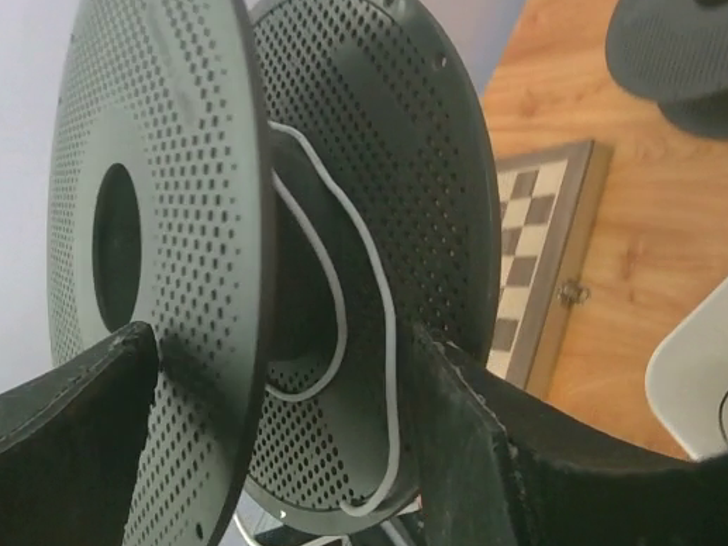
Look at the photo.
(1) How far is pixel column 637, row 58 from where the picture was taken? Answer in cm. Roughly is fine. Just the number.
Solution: 49
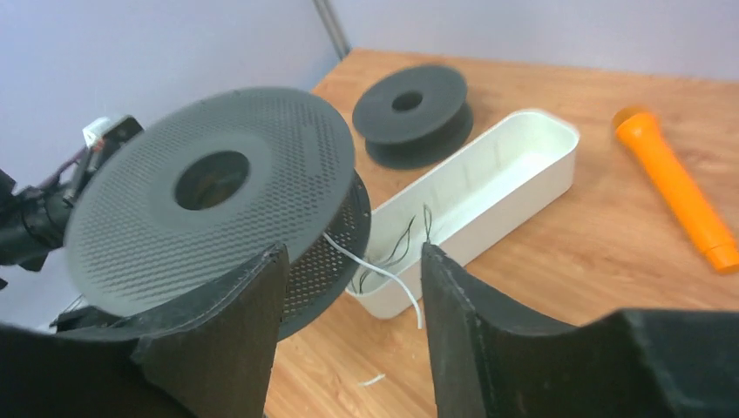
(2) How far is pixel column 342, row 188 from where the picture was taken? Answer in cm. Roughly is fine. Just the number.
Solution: 22
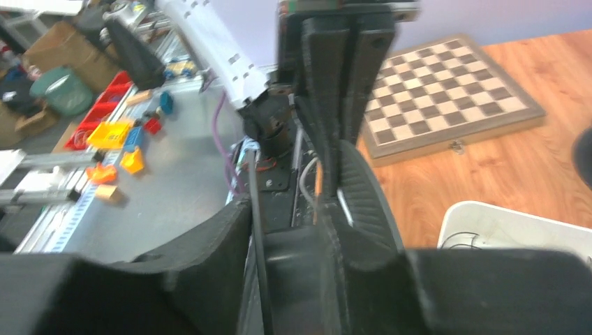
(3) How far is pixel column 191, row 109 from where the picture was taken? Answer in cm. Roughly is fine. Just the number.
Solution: 78
